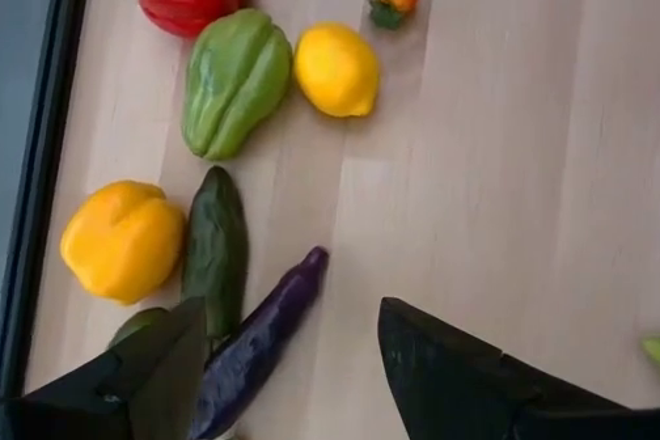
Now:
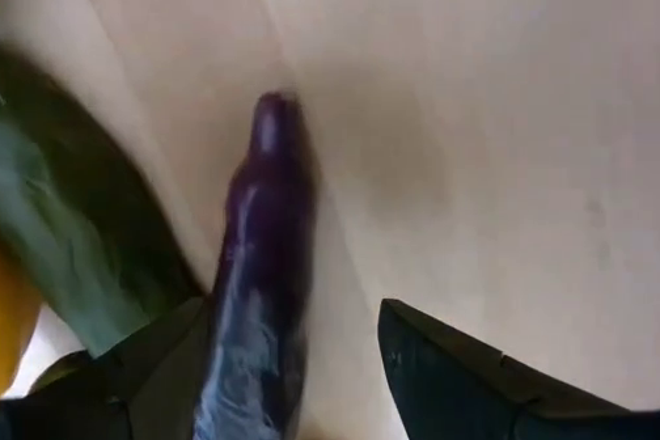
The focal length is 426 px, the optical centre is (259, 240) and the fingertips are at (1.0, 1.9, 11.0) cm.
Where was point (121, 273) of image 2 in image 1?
[222, 283]
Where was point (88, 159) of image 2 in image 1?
[237, 233]
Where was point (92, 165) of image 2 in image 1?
[237, 236]
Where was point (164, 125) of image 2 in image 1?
[271, 237]
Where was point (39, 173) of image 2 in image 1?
[223, 226]
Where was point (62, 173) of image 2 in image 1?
[229, 232]
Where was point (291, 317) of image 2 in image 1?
[281, 339]
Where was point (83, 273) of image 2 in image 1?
[210, 273]
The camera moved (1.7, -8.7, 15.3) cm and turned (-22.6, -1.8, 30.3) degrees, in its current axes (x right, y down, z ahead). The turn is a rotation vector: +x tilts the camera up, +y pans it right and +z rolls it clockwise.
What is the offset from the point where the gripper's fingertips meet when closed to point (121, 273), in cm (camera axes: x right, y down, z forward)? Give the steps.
Same point in image 1: (222, 283)
Lens distortion: small
Corrected for the turn = (222, 283) rotated by (22.6, 1.8, -30.3) degrees = (217, 129)
Shift in y = 129 - 273 = -144 px
Pixels from centre = 129 - 240 = -111 px
Depth = (focal length * move down - pixels from centre * move ahead) / shift = (426 * (-8.7) - (-111) * 15.3) / (-144) = (-3706.2 - (-1698.3)) / (-144) = -2007.9 / (-144) = 13.9 cm
Right of the camera = (x - centre x) * depth / focal length = (121 - 259) * 13.9 / 426 = -4.5 cm
Down from the camera = (y - centre y) * depth / focal length = (273 - 240) * 13.9 / 426 = 1.1 cm
Offset = (right, down, depth) - fingertips = (-4.5, 1.1, 13.9) - (1.0, 1.9, 11.0) = (-5.5, -0.8, 2.9) cm
Would closing now pinch that exact spot? no
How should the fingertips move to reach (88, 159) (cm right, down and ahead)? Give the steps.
Same point in image 1: (237, 233)
Lens distortion: small
Corrected for the turn = (237, 233) rotated by (22.6, 1.8, -30.3) degrees = (202, 73)
Shift in x = 202 - 88 = 114 px
Pixels from centre = 202 - 259 = -57 px
Depth = (focal length * move right - pixels from centre * move ahead) / shift = (426 * 1.7 - (-57) * 15.3) / 114 = (724.2 - (-872.1)) / 114 = 1596.3 / 114 = 14.0 cm
Right of the camera = (x - centre x) * depth / focal length = (88 - 259) * 14.0 / 426 = -5.6 cm
Down from the camera = (y - centre y) * depth / focal length = (159 - 240) * 14.0 / 426 = -2.7 cm
Offset = (right, down, depth) - fingertips = (-5.6, -2.7, 14.0) - (1.0, 1.9, 11.0) = (-6.6, -4.6, 3.0) cm
Would closing now pinch that exact spot? no
